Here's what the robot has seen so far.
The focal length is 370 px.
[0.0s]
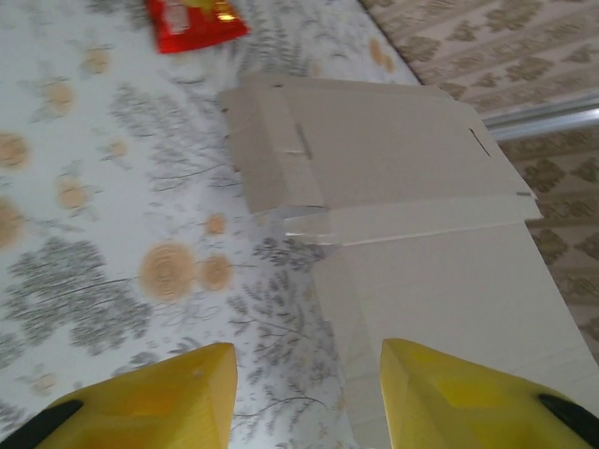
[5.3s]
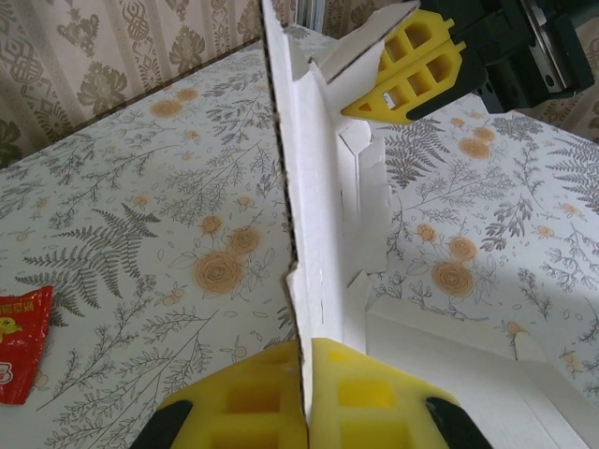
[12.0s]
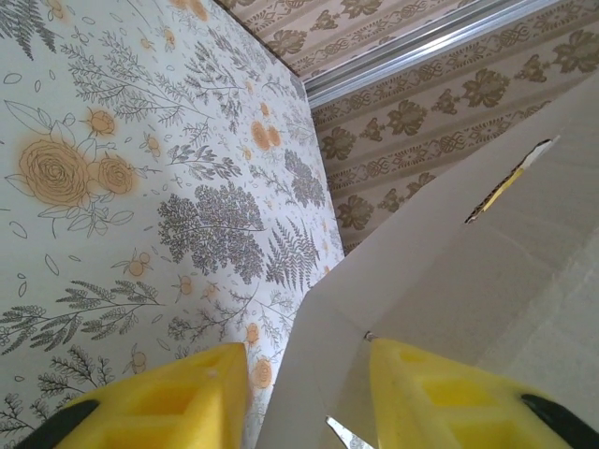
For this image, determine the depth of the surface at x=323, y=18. 55.6cm
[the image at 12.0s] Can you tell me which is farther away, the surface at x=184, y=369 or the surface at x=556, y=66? The surface at x=556, y=66
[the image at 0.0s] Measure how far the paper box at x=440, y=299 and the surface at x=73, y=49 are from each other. 28.4cm
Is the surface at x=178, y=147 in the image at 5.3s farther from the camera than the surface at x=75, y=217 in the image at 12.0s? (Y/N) Y
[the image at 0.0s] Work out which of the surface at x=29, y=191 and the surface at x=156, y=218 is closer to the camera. The surface at x=29, y=191
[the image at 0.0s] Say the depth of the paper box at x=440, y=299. 25.3cm
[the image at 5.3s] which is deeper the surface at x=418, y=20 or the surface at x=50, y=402 The surface at x=50, y=402
